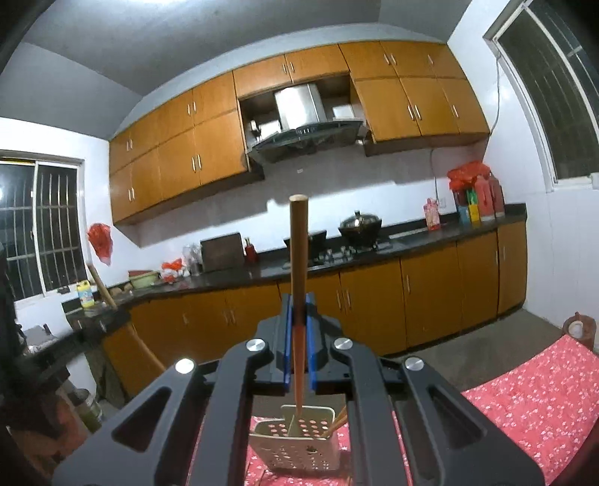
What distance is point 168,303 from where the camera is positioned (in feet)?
4.978

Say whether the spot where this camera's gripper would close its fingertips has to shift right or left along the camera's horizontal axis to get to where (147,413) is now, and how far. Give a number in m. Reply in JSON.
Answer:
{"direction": "left", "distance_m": 0.045}

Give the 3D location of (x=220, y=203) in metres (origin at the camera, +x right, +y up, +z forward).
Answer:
(-0.713, 0.363, 1.989)

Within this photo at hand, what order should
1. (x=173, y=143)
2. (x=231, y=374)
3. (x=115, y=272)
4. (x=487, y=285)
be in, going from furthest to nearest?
1. (x=115, y=272)
2. (x=173, y=143)
3. (x=487, y=285)
4. (x=231, y=374)

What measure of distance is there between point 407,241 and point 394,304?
1.433 ft

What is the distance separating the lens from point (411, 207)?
1751 mm

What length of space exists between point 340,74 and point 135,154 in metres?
1.953

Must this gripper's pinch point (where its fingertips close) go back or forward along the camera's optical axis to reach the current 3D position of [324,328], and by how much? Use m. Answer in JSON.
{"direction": "back", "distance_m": 0.041}

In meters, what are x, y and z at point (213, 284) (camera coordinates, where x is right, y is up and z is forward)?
(-0.567, -0.274, 1.450)

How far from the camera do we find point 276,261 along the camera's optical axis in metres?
1.761

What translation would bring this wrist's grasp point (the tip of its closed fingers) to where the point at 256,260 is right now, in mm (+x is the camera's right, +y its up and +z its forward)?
(-358, -104, 1803)

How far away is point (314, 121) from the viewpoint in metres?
1.507

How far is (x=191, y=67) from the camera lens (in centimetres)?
155.5

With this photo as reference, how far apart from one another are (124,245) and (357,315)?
234.3cm

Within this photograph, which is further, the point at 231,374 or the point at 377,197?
the point at 377,197

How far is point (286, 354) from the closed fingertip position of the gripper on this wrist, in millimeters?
56

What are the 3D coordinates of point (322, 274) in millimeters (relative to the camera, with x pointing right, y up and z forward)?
(139, -181, 1338)

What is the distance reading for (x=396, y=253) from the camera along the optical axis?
1267 millimetres

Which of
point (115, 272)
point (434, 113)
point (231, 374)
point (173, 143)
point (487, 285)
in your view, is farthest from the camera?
point (115, 272)

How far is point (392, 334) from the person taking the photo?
1323 mm

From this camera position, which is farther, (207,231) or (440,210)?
(207,231)

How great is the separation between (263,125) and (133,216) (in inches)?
59.31

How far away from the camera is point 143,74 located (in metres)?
1.329

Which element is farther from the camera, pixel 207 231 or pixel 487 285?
pixel 207 231

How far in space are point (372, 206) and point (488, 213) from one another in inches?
38.93

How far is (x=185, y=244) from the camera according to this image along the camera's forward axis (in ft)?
6.806

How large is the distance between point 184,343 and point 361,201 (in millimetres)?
1837
